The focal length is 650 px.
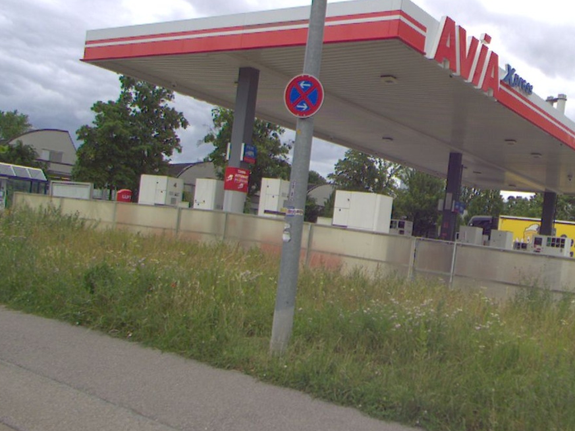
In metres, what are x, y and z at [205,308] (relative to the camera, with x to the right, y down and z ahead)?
(-0.91, 1.03, 7.68)

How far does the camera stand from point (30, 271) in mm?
9294

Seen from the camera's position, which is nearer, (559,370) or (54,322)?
(559,370)

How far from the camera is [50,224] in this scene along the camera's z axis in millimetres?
17490

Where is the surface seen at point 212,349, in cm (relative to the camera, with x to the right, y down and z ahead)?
(-70, 126, 647)

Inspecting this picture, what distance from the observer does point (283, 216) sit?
49.5 feet

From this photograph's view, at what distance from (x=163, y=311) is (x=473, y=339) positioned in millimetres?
3582

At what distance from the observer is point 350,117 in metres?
21.1

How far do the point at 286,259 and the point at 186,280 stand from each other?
13.0 ft

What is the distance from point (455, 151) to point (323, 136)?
5445 millimetres

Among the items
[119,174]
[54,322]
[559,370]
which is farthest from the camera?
[119,174]

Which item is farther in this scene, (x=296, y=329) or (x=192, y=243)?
(x=192, y=243)

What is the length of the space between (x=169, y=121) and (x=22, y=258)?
55.5 metres

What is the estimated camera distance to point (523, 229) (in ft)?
145

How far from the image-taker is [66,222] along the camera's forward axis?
17.9m

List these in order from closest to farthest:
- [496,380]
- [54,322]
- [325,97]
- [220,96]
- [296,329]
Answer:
[496,380] < [325,97] < [296,329] < [54,322] < [220,96]

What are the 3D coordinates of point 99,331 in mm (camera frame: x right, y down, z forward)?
(-1989, 1221, 7478)

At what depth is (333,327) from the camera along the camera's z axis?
682 cm

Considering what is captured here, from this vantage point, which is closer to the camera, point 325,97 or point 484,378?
point 484,378

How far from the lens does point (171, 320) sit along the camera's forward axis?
24.0ft

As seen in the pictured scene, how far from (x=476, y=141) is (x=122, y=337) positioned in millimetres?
17316

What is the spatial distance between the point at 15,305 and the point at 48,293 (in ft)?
1.53

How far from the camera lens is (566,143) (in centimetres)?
1901
